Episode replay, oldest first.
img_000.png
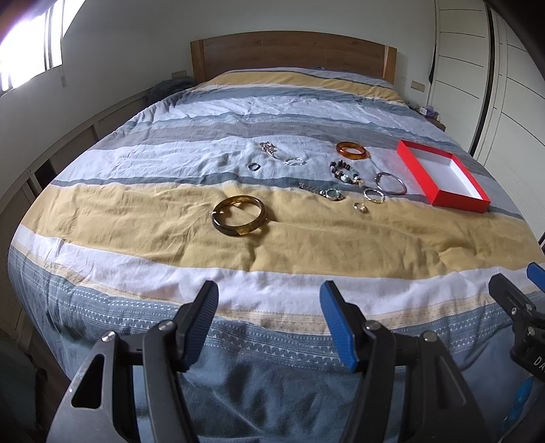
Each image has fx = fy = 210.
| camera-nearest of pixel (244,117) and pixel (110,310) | Pixel (110,310). |
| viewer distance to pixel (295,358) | 15.8 cm. |
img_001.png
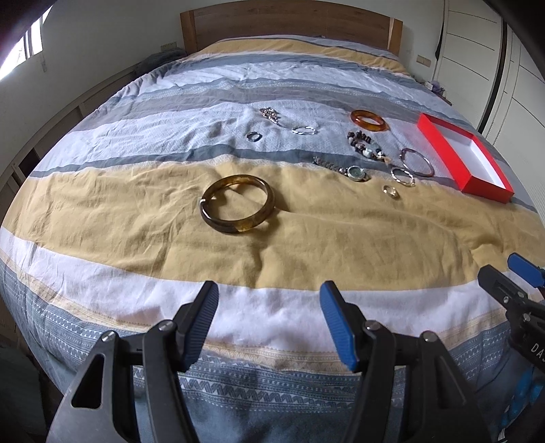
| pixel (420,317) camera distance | 14.0 cm. |
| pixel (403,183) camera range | 24.1 cm. |
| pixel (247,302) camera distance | 15.6 cm. |
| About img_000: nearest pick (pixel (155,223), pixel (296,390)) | Pixel (296,390). |
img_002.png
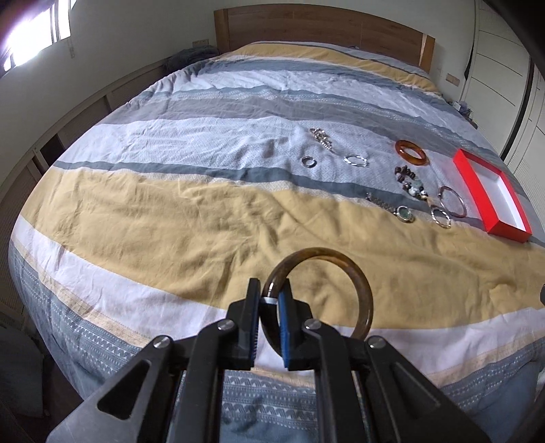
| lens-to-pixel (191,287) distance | 19.3 cm. |
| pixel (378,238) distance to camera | 21.6 cm. |
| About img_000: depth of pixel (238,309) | 20.0 cm. |
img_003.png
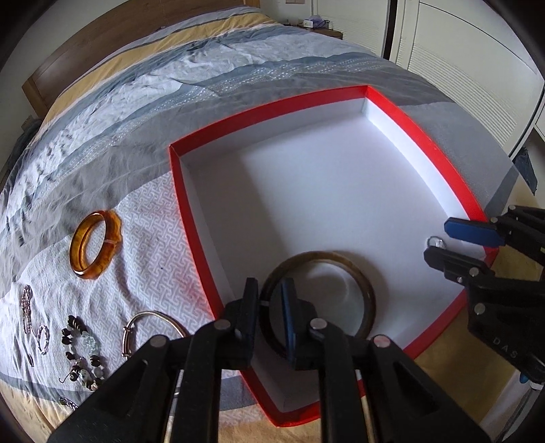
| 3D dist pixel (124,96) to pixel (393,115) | 59.1 cm. |
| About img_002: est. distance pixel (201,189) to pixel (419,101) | 101.8 cm. |
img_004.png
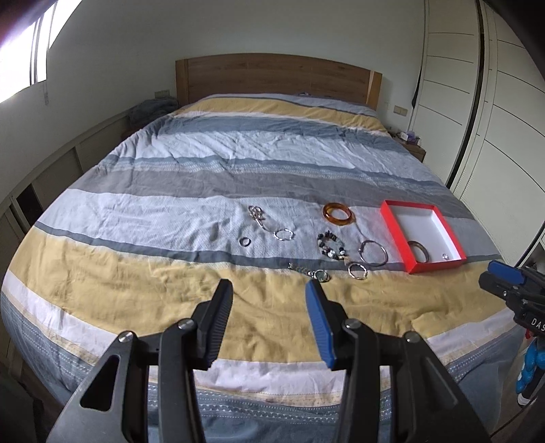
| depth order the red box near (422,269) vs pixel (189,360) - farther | The red box near (422,269). |
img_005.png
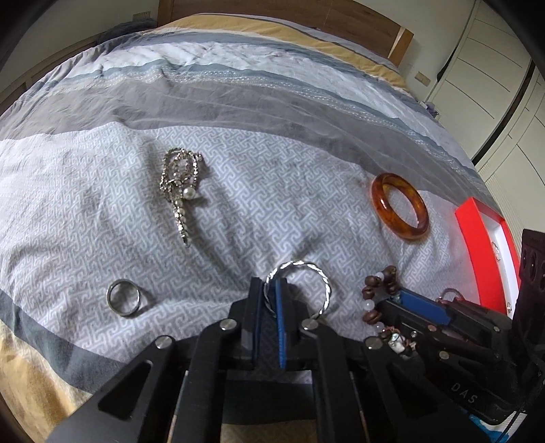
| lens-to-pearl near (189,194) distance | 12.2 cm. |
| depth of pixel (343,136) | 20.0 cm. |
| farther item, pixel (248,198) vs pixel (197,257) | Pixel (248,198). |
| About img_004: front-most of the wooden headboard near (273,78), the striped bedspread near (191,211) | The striped bedspread. |
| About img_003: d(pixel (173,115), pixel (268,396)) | 32.8 cm. |
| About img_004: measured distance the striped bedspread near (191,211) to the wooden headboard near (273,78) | 159.7 cm. |
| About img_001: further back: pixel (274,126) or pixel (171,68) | Pixel (171,68). |
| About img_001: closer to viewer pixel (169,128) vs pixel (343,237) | Pixel (343,237). |
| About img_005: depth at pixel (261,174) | 14.6 cm. |
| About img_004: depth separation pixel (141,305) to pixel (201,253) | 9.4 cm. |
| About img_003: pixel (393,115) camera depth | 15.5 cm. |
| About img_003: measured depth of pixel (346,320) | 11.9 cm. |
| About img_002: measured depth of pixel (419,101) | 63.9 cm. |
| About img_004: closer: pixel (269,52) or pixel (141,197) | Pixel (141,197). |
